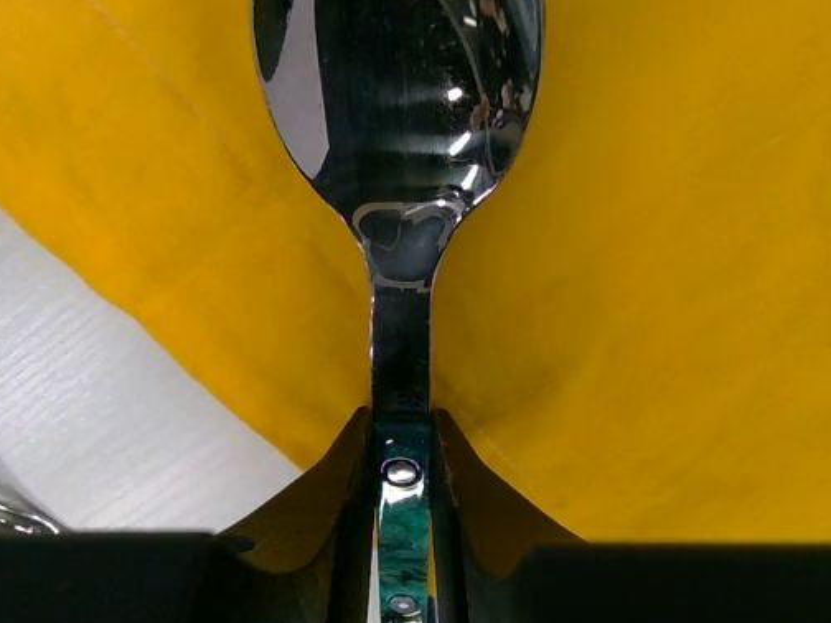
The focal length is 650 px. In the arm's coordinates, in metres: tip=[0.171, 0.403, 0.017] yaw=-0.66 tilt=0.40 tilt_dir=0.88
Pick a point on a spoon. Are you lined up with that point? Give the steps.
Spoon: pixel (398, 94)
Going straight down, the gripper lands at: (400, 418)
Offset right in the image ~ -0.001 m
Offset up in the image ~ 0.073 m
Image right, in the arm's axes = (cos(yaw), sin(yaw)) = (cos(-0.66), sin(-0.66)) = (0.790, -0.613)
Image up, in the arm's axes = (-sin(yaw), cos(yaw)) = (0.613, 0.790)
Move = offset right * image right + offset up * image up = -0.001 * (0.790, -0.613) + 0.073 * (0.613, 0.790) = (0.044, 0.058) m
Goal = tip + move = (0.171, 0.403) + (0.044, 0.058) = (0.215, 0.461) m
Length of the move = sqrt(0.044**2 + 0.058**2) = 0.073 m
Lined up (within 0.02 m)? 0.073 >= 0.02, so no
